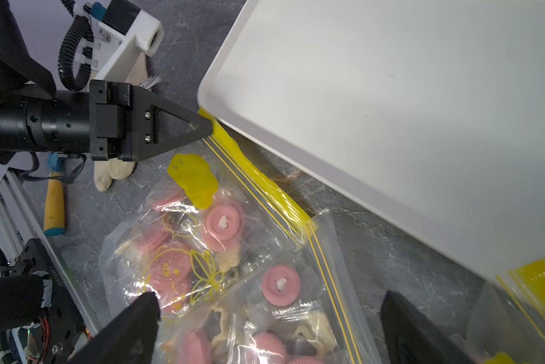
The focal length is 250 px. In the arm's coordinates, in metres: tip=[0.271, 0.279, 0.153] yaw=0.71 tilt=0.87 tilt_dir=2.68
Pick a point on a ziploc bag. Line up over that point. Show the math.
Ziploc bag: at (212, 178)
Spot straight below the gripper: (332, 282)
Gap right in the picture ≈ -0.108 m
Gap up in the picture ≈ 0.085 m
Picture right, in the arm's axes = (cos(yaw), sin(yaw)) = (cos(0.71), sin(0.71)) = (0.758, 0.652)
Picture up, in the arm's axes = (-sin(yaw), cos(yaw)) = (-0.652, 0.758)
Move = gap right * picture right + gap up * picture up = -0.108 * (0.758, 0.652) + 0.085 * (-0.652, 0.758) = (-0.137, -0.006) m
Target = tip + move = (0.271, 0.279) + (-0.137, -0.006) = (0.134, 0.273) m
Length of the move = sqrt((-0.137)^2 + (-0.006)^2) = 0.137 m
Lined up before the move (within 0.02 m)? 0.137 >= 0.02, so no
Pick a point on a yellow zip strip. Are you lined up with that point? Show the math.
Yellow zip strip: at (502, 282)
Spot straight below the gripper: (332, 282)
Gap right in the picture ≈ 0.104 m
Gap up in the picture ≈ 0.004 m
Picture right, in the arm's axes = (cos(yaw), sin(yaw)) = (cos(0.71), sin(0.71)) = (0.758, 0.652)
Picture up, in the arm's axes = (-sin(yaw), cos(yaw)) = (-0.652, 0.758)
Move = gap right * picture right + gap up * picture up = 0.104 * (0.758, 0.652) + 0.004 * (-0.652, 0.758) = (0.076, 0.071) m
Target = tip + move = (0.271, 0.279) + (0.076, 0.071) = (0.347, 0.350) m
Length of the move = sqrt(0.076^2 + 0.071^2) = 0.104 m
Lined up (within 0.02 m)? 0.104 >= 0.02, so no
